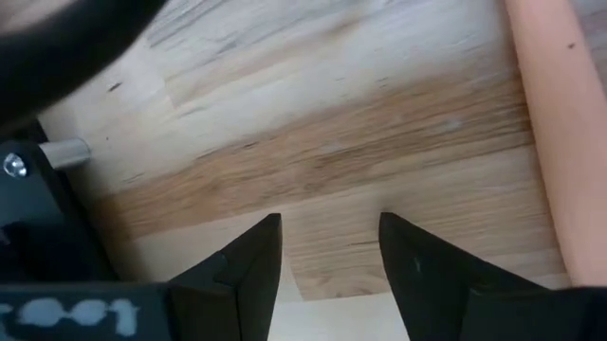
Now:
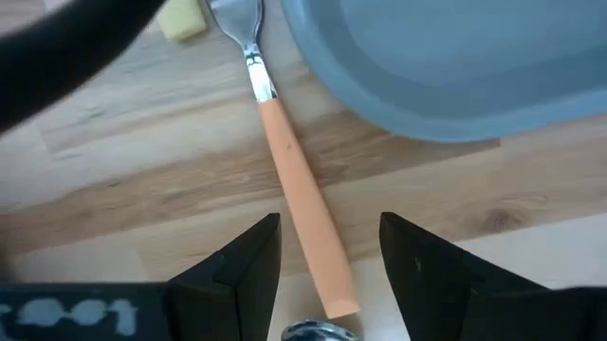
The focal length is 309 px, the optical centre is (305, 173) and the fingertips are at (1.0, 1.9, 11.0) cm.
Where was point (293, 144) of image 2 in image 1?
[579, 41]
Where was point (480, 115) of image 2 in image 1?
out of view
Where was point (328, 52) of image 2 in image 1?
out of view
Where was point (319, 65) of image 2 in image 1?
out of view
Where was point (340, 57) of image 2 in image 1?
out of view
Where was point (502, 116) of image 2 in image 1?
out of view
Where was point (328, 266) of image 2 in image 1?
out of view
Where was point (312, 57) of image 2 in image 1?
out of view
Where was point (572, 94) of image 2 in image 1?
out of view
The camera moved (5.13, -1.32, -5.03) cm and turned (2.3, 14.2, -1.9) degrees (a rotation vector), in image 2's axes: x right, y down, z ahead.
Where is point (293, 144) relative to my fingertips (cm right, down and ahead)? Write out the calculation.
Match in image 1: (579, 41)
Lens distortion: small
Without the rotation = (579, 41) rotated by (-2.3, -14.2, 1.9) degrees = (465, 81)
Disparity in x = 465 - 293 = 172 px
Pixels from centre = 465 - 305 = 160 px
Depth = (focal length * move right - pixels from centre * move ahead) / disparity = (309 * 5.13 - 160 * (-5.03)) / 172 = (1585.17 - (-804.8)) / 172 = 2389.97 / 172 = 13.9 cm
Right of the camera = (x - centre x) * depth / focal length = (293 - 305) * 13.9 / 309 = -0.5 cm
Down from the camera = (y - centre y) * depth / focal length = (144 - 173) * 13.9 / 309 = -1.3 cm
Offset = (right, down, depth) - fingertips = (-0.5, -1.3, 13.9) - (1.0, 1.9, 11.0) = (-1.5, -3.2, 2.9) cm
Would the fingertips close on that exact spot? no
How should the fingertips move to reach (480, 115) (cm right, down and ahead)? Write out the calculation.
Match in image 1: out of view, so can't triangulate
Depth by eye ≈ 12.0 cm
Right of the camera = (x - centre x) * depth / focal length = (480 - 305) * 12.0 / 309 = 6.8 cm
Down from the camera = (y - centre y) * depth / focal length = (115 - 173) * 12.0 / 309 = -2.3 cm
Offset = (right, down, depth) - fingertips = (6.8, -2.3, 12.0) - (1.0, 1.9, 11.0) = (5.8, -4.2, 1.0) cm
Would the fingertips close on that exact spot? no
